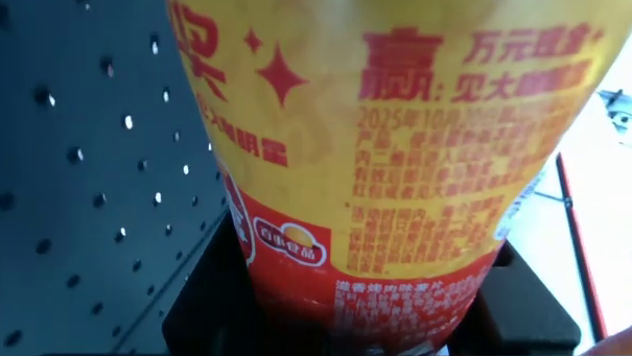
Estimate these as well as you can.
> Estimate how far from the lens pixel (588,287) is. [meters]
about 0.29 m
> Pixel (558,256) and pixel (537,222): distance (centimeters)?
about 4 cm
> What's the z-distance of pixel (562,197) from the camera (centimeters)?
about 37 cm
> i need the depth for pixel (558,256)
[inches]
about 12 in
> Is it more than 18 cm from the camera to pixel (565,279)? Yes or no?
yes
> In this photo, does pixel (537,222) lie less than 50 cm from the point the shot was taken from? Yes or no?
yes
